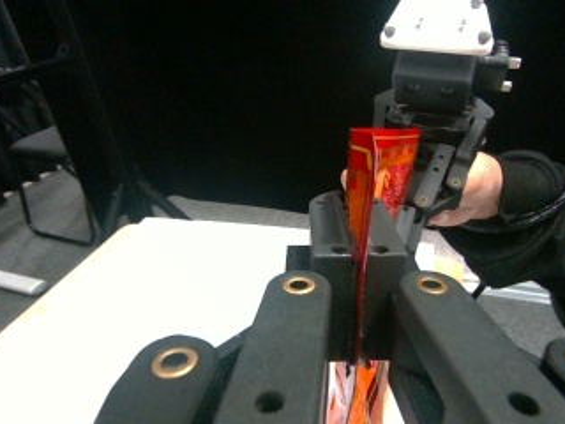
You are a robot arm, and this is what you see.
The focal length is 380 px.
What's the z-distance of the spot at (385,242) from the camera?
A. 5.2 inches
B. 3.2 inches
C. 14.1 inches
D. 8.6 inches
B.
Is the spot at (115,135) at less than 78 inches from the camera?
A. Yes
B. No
A.
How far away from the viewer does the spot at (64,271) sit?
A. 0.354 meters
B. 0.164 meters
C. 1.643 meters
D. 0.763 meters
C.
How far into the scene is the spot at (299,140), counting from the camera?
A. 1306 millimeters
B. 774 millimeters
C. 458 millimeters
A.
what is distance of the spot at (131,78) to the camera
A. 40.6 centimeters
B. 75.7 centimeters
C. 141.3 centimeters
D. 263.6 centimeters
C.
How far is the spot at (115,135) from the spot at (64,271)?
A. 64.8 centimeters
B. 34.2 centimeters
A.
